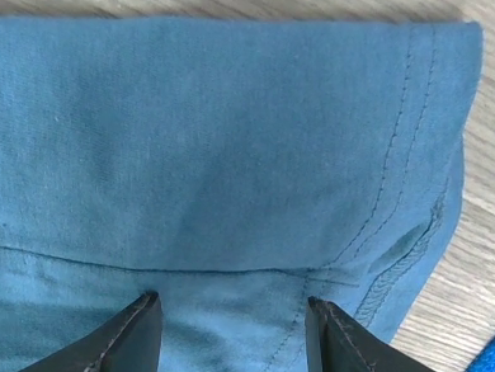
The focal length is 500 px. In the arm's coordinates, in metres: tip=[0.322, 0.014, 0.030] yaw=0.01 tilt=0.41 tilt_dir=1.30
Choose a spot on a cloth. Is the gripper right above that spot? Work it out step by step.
Cloth: at (41, 170)
Going straight down, the gripper lands at: (233, 302)
Offset right in the image ≈ -0.048 m
Offset up in the image ≈ 0.045 m
Image right, in the arm's axes = (cos(yaw), sin(yaw)) = (cos(0.01), sin(0.01)) = (1.000, 0.010)
Image up, in the arm's axes = (-sin(yaw), cos(yaw)) = (-0.010, 1.000)
Move = offset right · image right + offset up · image up = -0.048 · (1.000, 0.010) + 0.045 · (-0.010, 1.000) = (-0.048, 0.045) m
Goal = tip + move = (0.322, 0.014) + (-0.048, 0.045) = (0.274, 0.059) m
Distance to move = √((-0.048)² + 0.045²) = 0.066 m
Lined up (within 0.02 m)? 0.066 ≥ 0.02, so no
